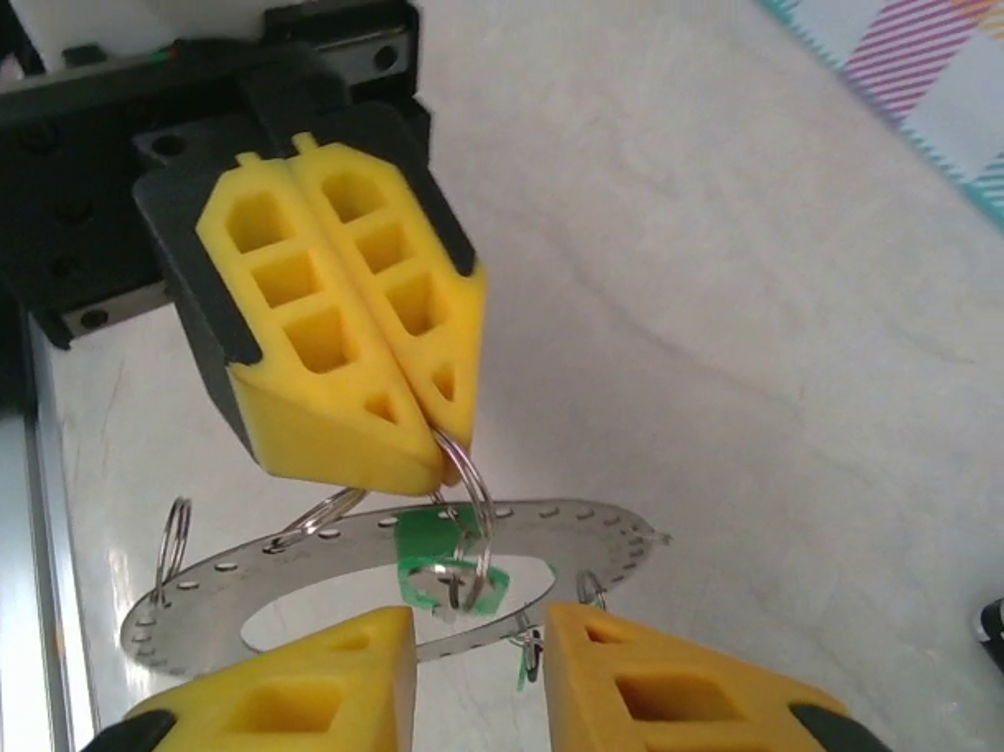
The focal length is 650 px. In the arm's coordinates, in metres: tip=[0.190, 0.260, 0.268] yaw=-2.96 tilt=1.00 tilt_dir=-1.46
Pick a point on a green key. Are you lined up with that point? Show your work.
Green key: at (429, 546)
Spot straight below the gripper: (419, 743)
Gap right in the image ≈ -0.007 m
Gap up in the image ≈ 0.021 m
Image right, in the arm's axes = (cos(yaw), sin(yaw)) = (cos(-2.96), sin(-2.96)) = (-0.984, -0.181)
Image up, in the arm's axes = (-sin(yaw), cos(yaw)) = (0.181, -0.984)
Move = gap right × image right + gap up × image up = -0.007 × (-0.984, -0.181) + 0.021 × (0.181, -0.984) = (0.011, -0.019) m
Target = tip + move = (0.190, 0.260) + (0.011, -0.019) = (0.201, 0.241) m
Distance to move = √(0.011² + (-0.019)²) = 0.022 m
Lined up (within 0.02 m)? 0.022 ≥ 0.02, so no
